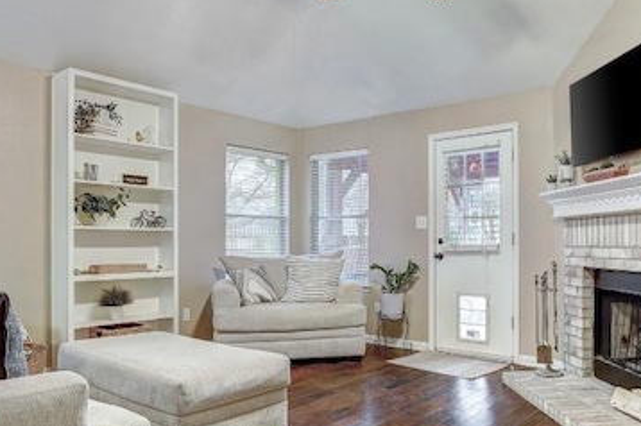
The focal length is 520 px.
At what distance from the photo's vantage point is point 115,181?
15.1 ft

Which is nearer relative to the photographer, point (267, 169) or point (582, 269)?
point (582, 269)

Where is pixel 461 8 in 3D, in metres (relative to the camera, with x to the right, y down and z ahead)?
(1.07, -1.53, 3.90)

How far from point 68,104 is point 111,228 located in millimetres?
977

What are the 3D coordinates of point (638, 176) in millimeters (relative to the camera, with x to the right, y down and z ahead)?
(1755, -202, 2692)

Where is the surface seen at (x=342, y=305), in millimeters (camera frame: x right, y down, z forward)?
(227, 858, 4754)

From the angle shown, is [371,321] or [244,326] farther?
[371,321]

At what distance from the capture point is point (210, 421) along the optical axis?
94.1 inches

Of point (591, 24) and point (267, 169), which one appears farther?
point (267, 169)

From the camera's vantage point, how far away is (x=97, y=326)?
4.27 m

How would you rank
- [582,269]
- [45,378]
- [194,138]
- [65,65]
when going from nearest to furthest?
1. [45,378]
2. [582,269]
3. [65,65]
4. [194,138]

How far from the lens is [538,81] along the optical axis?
14.1 feet

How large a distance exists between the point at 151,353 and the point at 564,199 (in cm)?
288

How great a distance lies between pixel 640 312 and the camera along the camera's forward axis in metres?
3.13

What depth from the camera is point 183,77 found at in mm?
4866

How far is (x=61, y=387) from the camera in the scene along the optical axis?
5.16ft

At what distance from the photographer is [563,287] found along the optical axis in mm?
3922

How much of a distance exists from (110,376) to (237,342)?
1.94 meters

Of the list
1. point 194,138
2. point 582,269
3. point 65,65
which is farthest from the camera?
point 194,138

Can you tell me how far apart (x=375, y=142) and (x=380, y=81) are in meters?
0.74

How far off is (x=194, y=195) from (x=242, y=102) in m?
1.06

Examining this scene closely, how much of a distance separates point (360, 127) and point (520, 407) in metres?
3.40

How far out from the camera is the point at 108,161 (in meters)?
4.70
